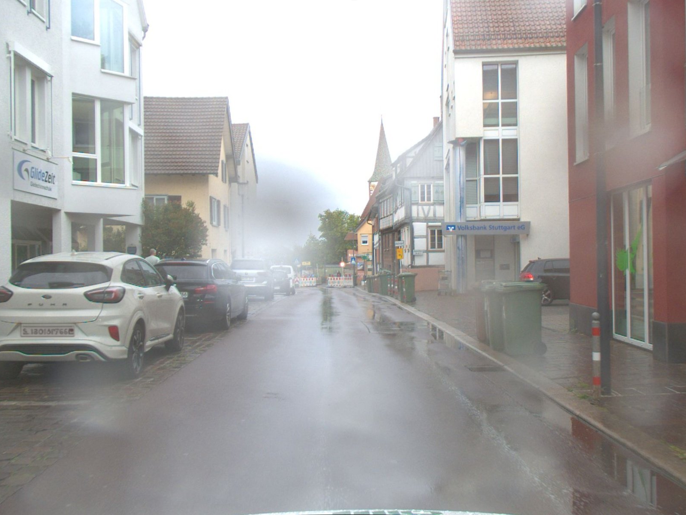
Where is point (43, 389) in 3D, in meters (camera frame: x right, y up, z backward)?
(-3.42, -1.44, -7.97)

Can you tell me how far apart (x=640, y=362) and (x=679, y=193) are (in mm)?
2259

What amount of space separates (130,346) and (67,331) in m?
0.72

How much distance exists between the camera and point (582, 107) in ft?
44.1

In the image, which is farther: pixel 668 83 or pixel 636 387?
pixel 668 83

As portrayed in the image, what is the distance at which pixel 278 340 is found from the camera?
1281 centimetres

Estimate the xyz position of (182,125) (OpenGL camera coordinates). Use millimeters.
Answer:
(-9603, 7543, -41493)

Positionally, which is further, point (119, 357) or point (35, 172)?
point (35, 172)

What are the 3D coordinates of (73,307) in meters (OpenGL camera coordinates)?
(-3.14, -0.56, -8.11)

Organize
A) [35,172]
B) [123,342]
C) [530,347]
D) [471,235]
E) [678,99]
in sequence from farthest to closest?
[471,235], [35,172], [530,347], [678,99], [123,342]

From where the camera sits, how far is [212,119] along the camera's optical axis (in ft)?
137

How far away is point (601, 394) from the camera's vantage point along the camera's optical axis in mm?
7136

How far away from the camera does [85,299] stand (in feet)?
26.6

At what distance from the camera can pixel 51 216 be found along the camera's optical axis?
24053 mm

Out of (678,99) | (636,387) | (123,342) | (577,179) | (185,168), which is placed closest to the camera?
(636,387)

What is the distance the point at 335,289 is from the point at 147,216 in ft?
144

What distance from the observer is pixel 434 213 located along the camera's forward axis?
1672 inches

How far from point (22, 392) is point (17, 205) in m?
12.4

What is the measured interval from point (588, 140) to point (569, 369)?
572 centimetres

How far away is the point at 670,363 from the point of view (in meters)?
9.21

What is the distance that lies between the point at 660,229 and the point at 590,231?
3074mm

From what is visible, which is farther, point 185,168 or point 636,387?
point 185,168

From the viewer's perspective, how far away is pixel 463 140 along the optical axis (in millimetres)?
27465
